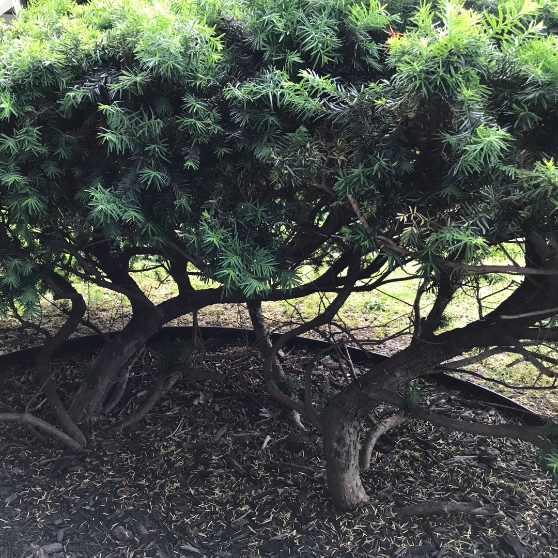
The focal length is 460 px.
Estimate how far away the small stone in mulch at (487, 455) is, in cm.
311.7
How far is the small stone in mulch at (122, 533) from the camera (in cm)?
250.0
